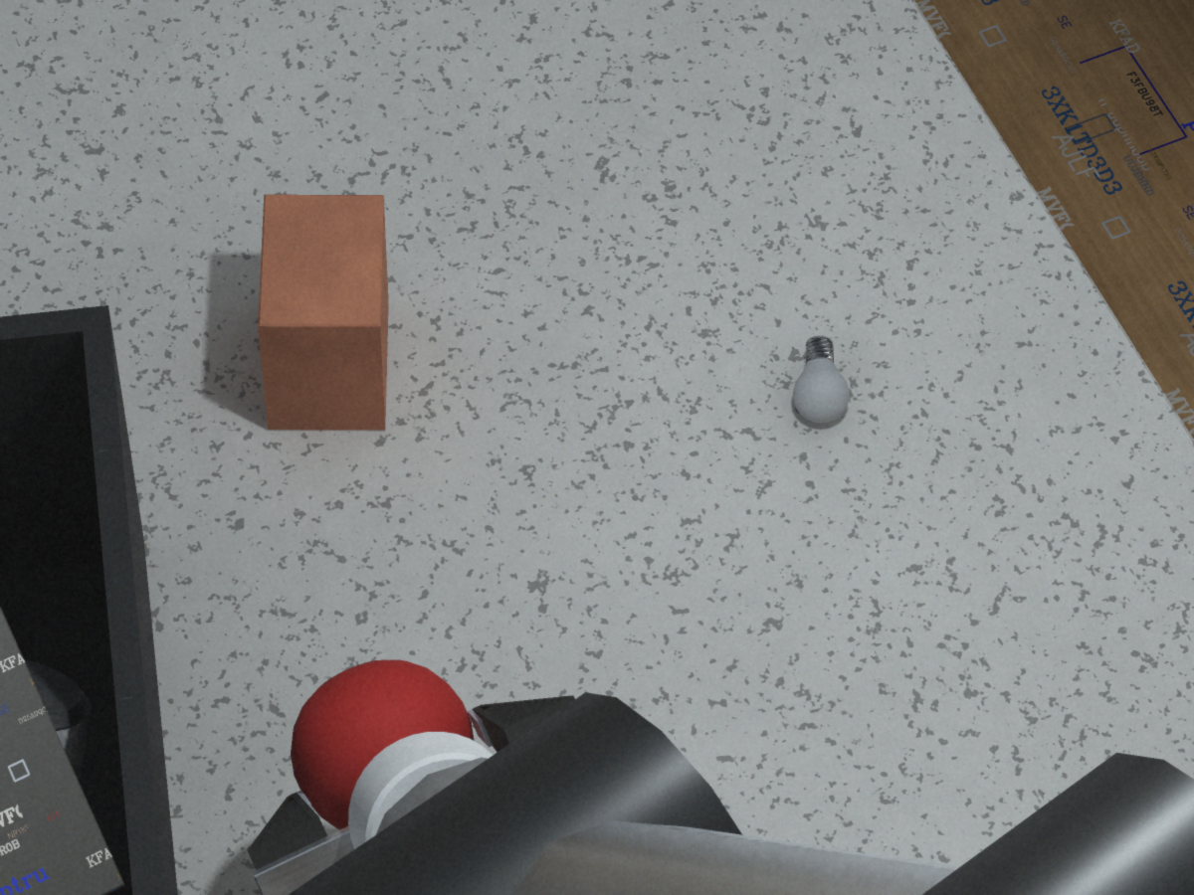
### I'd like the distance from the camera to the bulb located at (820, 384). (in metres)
The distance from the camera to the bulb located at (820, 384) is 1.7 m.

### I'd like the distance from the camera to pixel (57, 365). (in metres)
The distance from the camera to pixel (57, 365) is 1.5 m.

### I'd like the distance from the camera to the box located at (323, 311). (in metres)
The distance from the camera to the box located at (323, 311) is 1.6 m.

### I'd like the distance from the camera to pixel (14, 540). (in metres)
The distance from the camera to pixel (14, 540) is 1.6 m.

